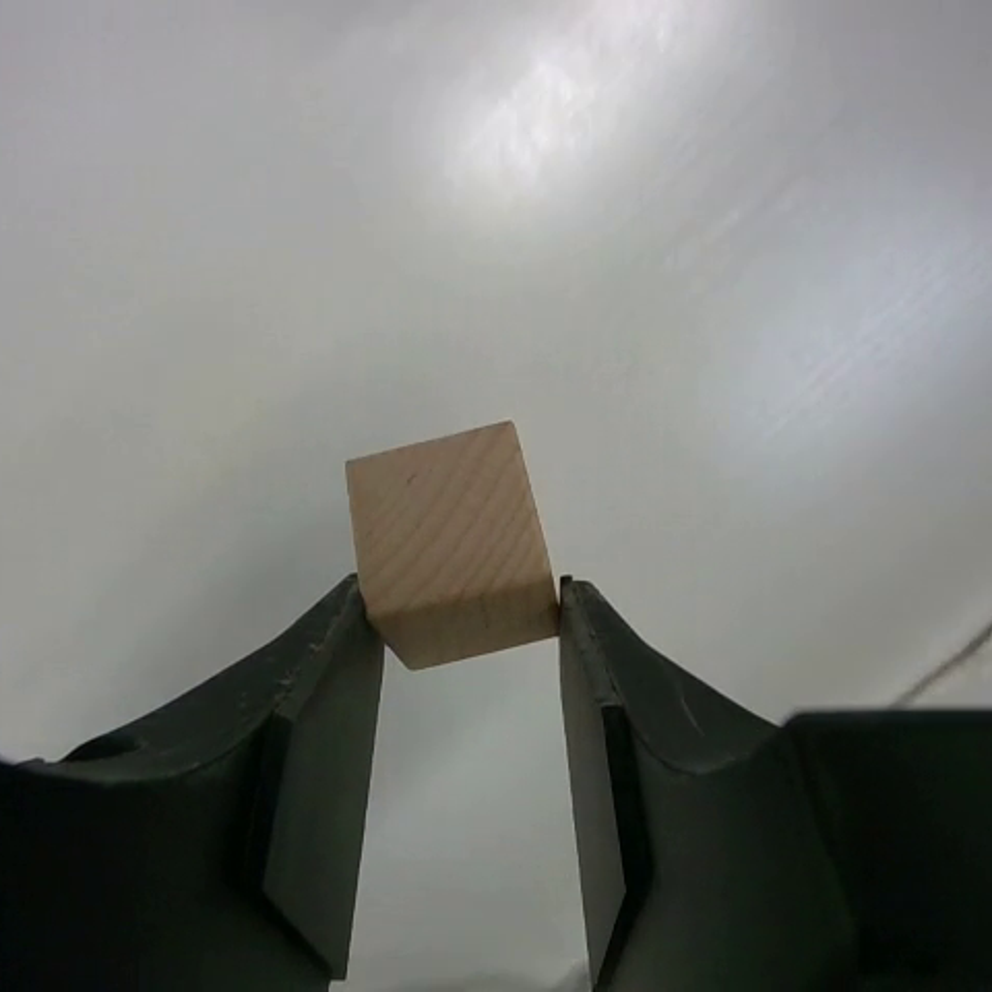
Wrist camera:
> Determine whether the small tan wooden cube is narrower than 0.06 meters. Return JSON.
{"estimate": true}
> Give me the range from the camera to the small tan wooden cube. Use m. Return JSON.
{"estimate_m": 0.122}
